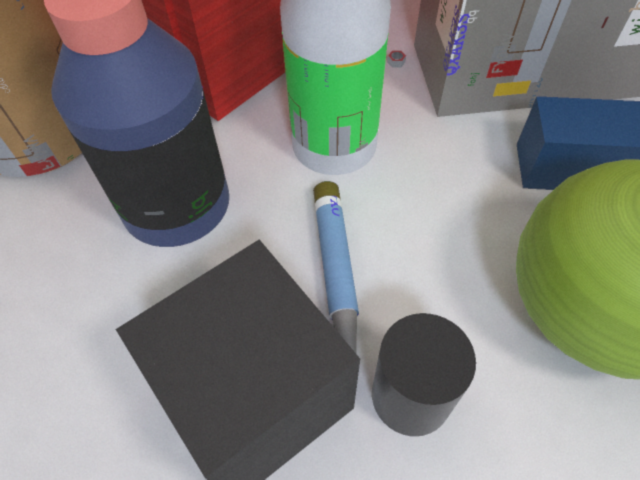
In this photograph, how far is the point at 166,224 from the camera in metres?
0.245

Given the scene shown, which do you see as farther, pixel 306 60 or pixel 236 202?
pixel 236 202

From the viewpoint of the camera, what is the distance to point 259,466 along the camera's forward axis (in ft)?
0.604

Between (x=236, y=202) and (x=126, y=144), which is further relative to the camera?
(x=236, y=202)

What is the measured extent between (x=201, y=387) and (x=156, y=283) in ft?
0.317

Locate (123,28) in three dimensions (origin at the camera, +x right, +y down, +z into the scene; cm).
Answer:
(-6.5, -7.0, 17.9)

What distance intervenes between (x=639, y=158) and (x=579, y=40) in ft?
0.221

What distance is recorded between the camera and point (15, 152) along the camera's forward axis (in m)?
0.264

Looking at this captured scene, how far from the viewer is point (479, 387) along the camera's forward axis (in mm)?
222

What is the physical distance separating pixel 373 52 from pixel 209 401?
15.2 centimetres

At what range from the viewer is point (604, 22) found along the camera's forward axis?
263mm

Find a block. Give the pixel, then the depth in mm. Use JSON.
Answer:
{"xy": [244, 366], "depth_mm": 169}

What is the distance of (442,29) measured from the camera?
27.8 cm

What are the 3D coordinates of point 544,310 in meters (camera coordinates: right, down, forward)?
(0.082, 0.026, 0.198)

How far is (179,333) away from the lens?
0.577 ft

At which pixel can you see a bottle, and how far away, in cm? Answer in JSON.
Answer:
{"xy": [139, 119], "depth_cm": 19.4}

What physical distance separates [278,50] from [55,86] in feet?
0.458

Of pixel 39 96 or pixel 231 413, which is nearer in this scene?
pixel 231 413

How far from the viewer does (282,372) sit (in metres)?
0.168
